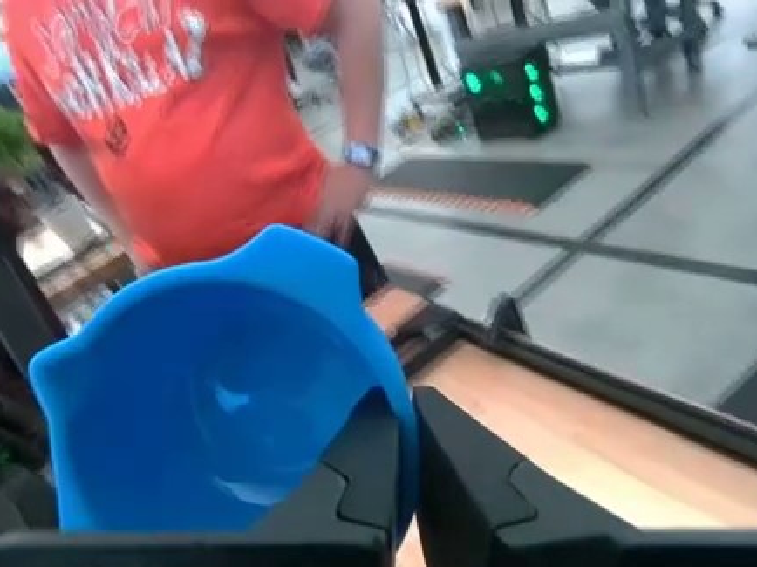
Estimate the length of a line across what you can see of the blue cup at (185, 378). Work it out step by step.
Actual size ≈ 6.9 cm
Edges: (32, 375), (405, 383)
Size in pixels = √((405 − 32)² + (383 − 375)²) = 373 px
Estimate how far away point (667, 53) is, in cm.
319.3
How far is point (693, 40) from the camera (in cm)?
317.0
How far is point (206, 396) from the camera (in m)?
0.128
